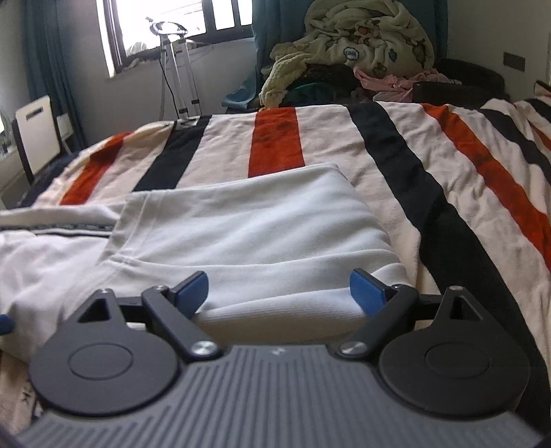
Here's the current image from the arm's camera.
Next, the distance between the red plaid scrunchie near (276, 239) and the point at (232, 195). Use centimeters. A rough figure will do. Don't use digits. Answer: No red plaid scrunchie in view.
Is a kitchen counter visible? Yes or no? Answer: No.
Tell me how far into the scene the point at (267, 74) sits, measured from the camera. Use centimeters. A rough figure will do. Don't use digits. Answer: One hundred thirty-one centimetres.
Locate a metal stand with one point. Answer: (175, 69)
